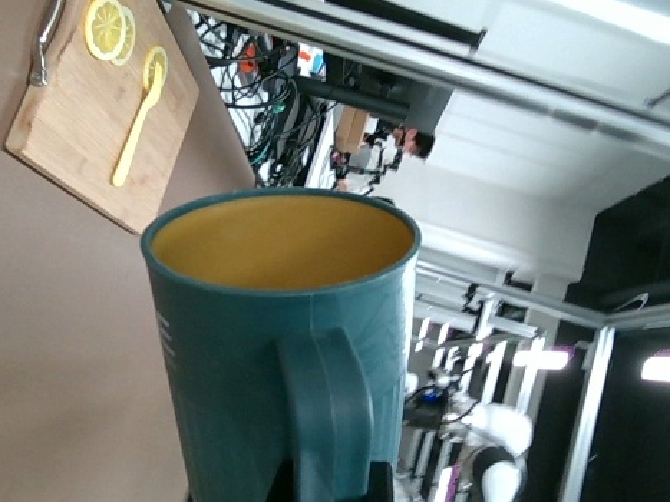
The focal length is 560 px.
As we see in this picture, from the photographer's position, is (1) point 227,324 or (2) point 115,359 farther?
(2) point 115,359

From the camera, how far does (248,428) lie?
0.481 ft

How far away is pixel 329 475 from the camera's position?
0.402 ft

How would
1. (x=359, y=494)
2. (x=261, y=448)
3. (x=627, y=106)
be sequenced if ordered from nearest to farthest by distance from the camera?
(x=359, y=494) < (x=261, y=448) < (x=627, y=106)

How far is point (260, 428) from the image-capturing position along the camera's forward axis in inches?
5.74

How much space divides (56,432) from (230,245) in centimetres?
69.2

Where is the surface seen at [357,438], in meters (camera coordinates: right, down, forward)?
(0.005, 0.042, 0.122)

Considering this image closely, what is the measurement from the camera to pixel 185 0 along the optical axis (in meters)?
0.683

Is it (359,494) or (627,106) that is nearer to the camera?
(359,494)

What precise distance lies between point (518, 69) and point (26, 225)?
0.557 m

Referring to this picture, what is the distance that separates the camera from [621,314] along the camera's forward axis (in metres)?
1.709

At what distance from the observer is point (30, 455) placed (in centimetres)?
69.2

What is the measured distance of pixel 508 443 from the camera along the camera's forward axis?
1.019 meters

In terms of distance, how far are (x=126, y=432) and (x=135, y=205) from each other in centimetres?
49.4

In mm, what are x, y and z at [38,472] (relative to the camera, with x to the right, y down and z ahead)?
(-382, 286, 720)

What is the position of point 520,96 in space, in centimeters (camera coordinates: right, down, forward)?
(21.7, -18.0, 64.8)

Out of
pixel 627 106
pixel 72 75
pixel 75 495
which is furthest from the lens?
pixel 75 495

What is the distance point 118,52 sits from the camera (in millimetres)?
592

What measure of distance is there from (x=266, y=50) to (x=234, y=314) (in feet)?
3.490

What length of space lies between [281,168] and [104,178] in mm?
1006

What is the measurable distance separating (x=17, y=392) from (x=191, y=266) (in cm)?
56.2

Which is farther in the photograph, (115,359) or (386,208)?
(115,359)

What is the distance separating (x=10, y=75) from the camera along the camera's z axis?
0.488m
